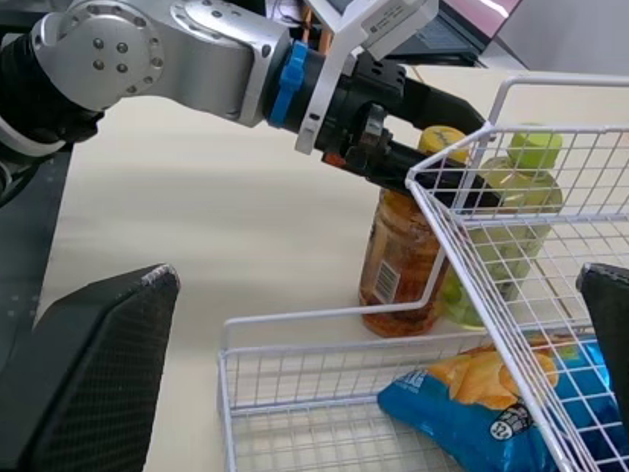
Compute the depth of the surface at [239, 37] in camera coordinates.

Roughly 311 mm.

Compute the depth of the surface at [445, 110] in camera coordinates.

Roughly 364 mm.

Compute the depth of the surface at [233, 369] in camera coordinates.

Roughly 384 mm.

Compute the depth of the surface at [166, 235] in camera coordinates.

Roughly 459 mm.

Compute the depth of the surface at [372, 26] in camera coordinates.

Roughly 290 mm.

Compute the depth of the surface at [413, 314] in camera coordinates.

Roughly 380 mm.

